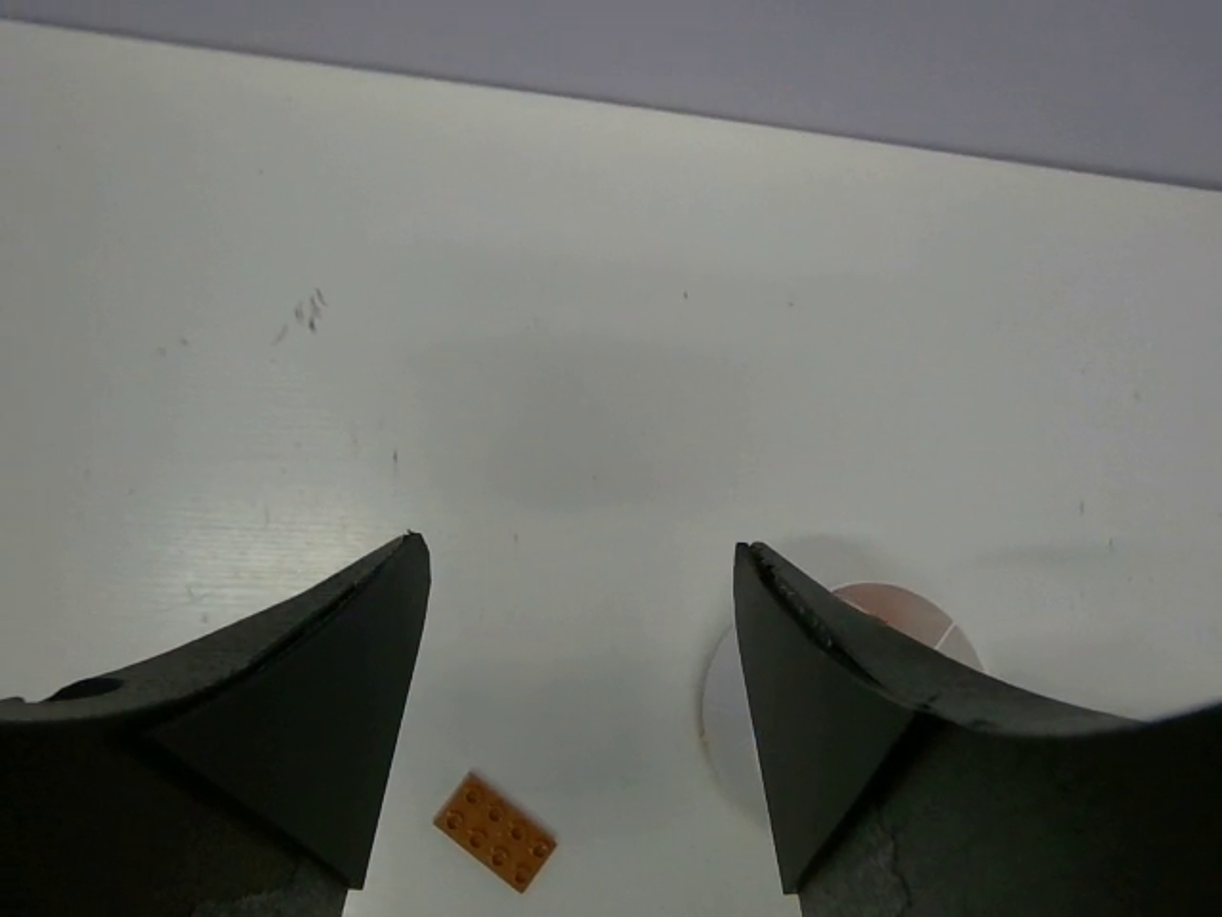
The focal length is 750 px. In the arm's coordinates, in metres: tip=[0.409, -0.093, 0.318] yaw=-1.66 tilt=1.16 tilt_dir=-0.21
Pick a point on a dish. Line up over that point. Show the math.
Dish: at (722, 700)
Going straight down, the gripper lands at: (464, 623)
Gap right in the picture ≈ 0.158 m
Gap up in the picture ≈ -0.042 m
Picture right, in the arm's axes = (cos(yaw), sin(yaw)) = (cos(-1.66), sin(-1.66)) = (-0.089, -0.996)
Picture up, in the arm's axes = (-sin(yaw), cos(yaw)) = (0.996, -0.089)
Move = gap right × picture right + gap up × picture up = 0.158 × (-0.089, -0.996) + (-0.042) × (0.996, -0.089) = (-0.056, -0.154) m
New position = tip + move = (0.409, -0.093) + (-0.056, -0.154) = (0.353, -0.247) m
Length of the move = √((-0.056)² + (-0.154)²) = 0.164 m
Already lined up (within 0.02 m)? 0.164 ≥ 0.02, so no
